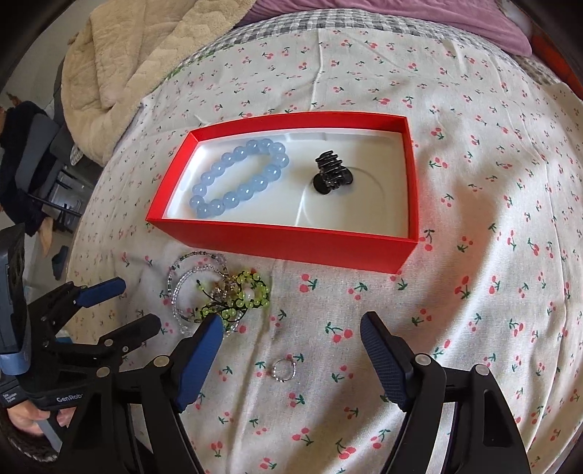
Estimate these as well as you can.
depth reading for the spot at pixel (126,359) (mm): 173
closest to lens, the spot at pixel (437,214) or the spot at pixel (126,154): spot at pixel (437,214)
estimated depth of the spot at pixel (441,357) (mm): 105
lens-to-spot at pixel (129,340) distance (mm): 115
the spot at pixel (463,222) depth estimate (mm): 131
